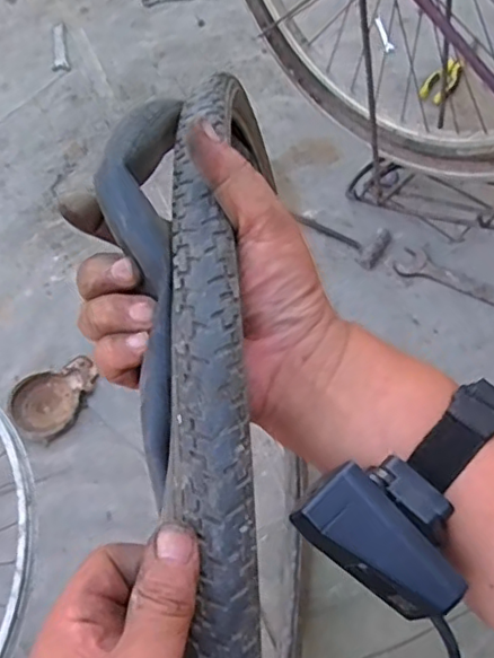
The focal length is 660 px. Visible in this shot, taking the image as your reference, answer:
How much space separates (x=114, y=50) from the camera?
4.433 feet

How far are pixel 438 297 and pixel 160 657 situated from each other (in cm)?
85.5

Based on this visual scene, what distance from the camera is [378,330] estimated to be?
1034 millimetres

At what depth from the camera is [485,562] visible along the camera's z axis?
0.868ft

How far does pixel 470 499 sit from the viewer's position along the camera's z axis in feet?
0.886

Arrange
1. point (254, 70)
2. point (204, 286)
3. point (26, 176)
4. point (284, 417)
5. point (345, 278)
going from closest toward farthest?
point (204, 286), point (284, 417), point (345, 278), point (26, 176), point (254, 70)

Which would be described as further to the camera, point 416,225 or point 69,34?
point 69,34

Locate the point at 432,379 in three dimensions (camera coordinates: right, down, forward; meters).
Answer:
(0.084, 0.023, 0.299)

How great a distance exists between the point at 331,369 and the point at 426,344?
72.8cm

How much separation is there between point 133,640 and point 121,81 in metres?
1.242

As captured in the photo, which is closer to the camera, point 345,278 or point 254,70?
point 345,278

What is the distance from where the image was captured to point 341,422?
11.92 inches

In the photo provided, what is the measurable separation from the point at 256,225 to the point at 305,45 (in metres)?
0.863

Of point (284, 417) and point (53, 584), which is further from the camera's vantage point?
point (53, 584)

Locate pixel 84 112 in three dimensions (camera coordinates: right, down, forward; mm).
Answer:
(-305, -404, 1269)

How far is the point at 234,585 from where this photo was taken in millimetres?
257

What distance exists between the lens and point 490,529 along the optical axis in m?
0.264

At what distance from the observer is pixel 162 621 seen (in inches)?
9.34

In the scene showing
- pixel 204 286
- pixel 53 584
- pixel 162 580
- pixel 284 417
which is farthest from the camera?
pixel 53 584

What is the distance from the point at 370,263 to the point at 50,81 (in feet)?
2.423

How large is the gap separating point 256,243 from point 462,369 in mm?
765

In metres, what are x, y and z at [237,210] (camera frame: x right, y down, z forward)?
(-0.004, -0.053, 0.303)

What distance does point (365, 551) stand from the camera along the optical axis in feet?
0.839
